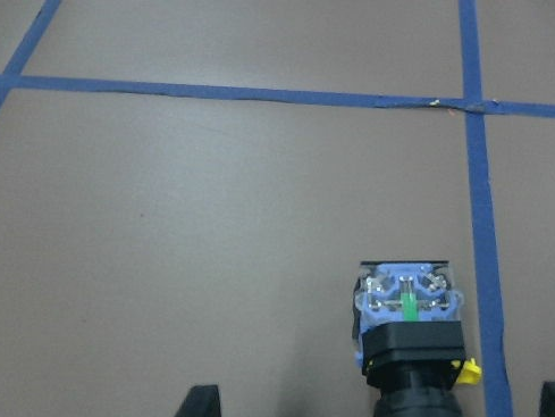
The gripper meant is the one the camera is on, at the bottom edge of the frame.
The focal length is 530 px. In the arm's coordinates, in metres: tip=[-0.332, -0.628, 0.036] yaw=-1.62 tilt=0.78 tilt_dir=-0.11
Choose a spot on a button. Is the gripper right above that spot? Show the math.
Button: pixel (412, 365)
Where the gripper would land: (377, 406)
Gap right in the picture: about 0.011 m
Gap up in the picture: about 0.013 m
Picture right, in the arm's axes = (cos(yaw), sin(yaw)) = (cos(-1.62), sin(-1.62)) = (-0.049, -0.999)
Picture up, in the arm's axes = (-sin(yaw), cos(yaw)) = (0.999, -0.049)
Move = gap right * picture right + gap up * picture up = 0.011 * (-0.049, -0.999) + 0.013 * (0.999, -0.049) = (0.012, -0.012) m
Target = tip + move = (-0.332, -0.628) + (0.012, -0.012) = (-0.320, -0.640) m
Length of the move = sqrt(0.012^2 + (-0.012)^2) = 0.017 m
Lined up (within 0.02 m)? 0.017 < 0.02, so yes
